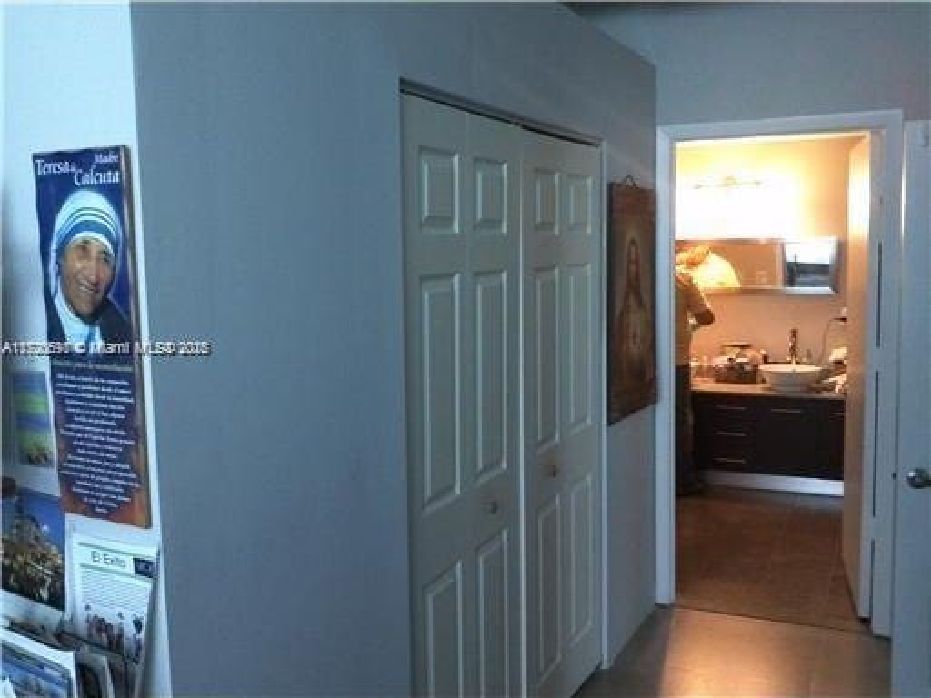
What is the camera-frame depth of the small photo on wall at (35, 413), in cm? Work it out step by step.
Edges: (28, 370), (36, 466)
Real size across the view ≈ 16.9 cm
Apparent size = √((36 − 28)² + (466 − 370)²) = 96 px
Focal length ≈ 880 px
Distance = focal length × real size ÷ apparent size = 880 × 16.9 ÷ 96 = 154.9 cm
